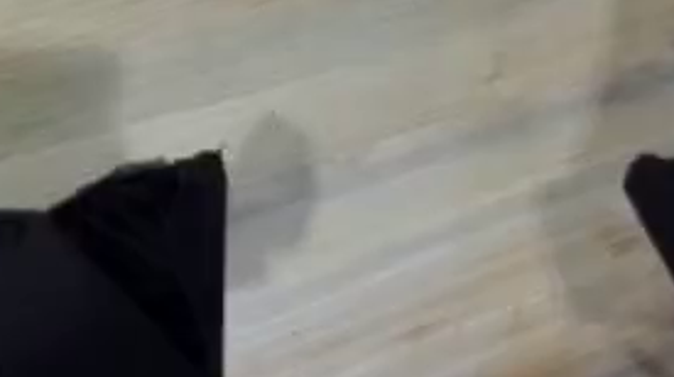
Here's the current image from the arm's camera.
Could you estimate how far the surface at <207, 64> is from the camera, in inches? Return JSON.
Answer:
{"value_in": 18.5}
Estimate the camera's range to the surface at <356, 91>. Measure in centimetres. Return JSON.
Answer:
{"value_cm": 50.9}
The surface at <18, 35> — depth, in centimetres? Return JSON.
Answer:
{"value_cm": 42.7}
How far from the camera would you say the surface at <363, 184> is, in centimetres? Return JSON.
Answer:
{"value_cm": 51.5}
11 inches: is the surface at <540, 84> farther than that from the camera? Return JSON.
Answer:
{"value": true}
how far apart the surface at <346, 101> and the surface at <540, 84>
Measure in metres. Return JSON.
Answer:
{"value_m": 0.130}
